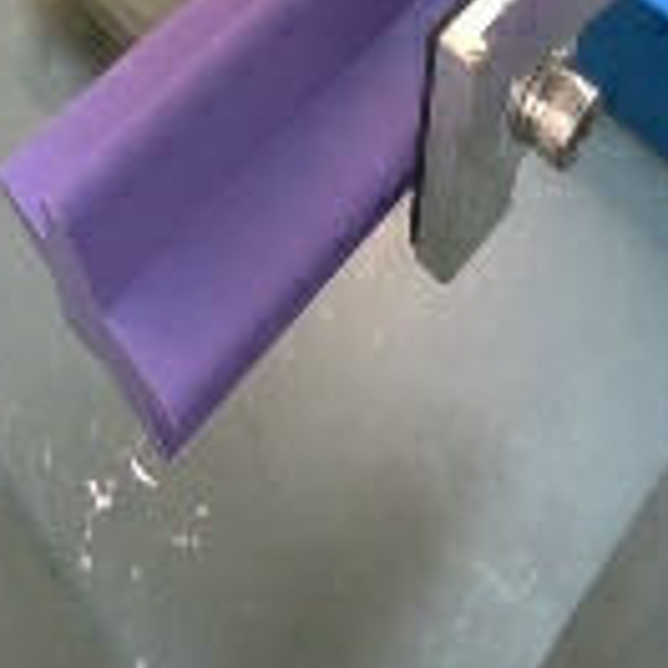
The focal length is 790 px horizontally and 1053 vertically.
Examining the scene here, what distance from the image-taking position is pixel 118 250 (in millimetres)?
112

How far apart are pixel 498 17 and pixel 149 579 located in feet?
0.670

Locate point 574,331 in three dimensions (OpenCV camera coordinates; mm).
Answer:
(93, -1, 309)

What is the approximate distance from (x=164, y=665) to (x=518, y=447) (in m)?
0.134

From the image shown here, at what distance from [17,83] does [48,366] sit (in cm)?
12.0

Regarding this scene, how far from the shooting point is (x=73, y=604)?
10.30 inches

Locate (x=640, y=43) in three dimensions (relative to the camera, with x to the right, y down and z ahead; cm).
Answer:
(12.8, -9.1, 32.6)

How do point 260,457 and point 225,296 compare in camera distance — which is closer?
point 225,296

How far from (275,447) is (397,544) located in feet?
0.164

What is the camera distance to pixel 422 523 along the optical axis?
27.6 centimetres

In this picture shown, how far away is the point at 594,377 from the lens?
30.0 cm

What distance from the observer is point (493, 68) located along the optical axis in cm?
10.6

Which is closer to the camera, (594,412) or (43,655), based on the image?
(43,655)

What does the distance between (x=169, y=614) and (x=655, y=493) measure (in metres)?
0.167

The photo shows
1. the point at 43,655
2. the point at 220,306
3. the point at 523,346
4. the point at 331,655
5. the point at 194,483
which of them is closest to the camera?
the point at 220,306

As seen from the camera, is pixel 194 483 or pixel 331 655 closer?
pixel 331 655

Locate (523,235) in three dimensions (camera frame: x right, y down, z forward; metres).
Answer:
(0.078, -0.031, 0.327)

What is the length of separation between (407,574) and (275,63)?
176 millimetres

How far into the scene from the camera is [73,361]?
0.299 m

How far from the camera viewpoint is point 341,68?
132 millimetres

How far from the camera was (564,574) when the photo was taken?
0.269 meters

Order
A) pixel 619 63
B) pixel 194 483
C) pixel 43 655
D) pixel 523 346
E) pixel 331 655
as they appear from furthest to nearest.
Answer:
pixel 619 63 > pixel 523 346 > pixel 194 483 > pixel 331 655 > pixel 43 655

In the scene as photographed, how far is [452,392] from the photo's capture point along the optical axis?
11.69 inches
